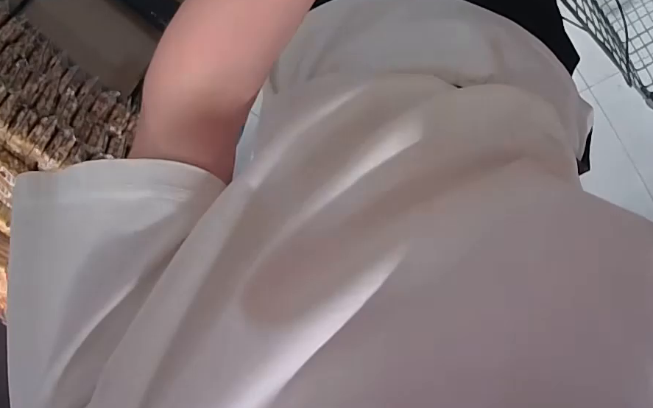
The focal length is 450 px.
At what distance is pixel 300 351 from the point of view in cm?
19.4

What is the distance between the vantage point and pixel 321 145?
27.0 centimetres

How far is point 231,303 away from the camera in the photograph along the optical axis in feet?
0.65

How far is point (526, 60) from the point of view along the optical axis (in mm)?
384

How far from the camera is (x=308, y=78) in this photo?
42.1 centimetres

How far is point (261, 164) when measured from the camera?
0.850 ft

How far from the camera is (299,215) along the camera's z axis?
232mm
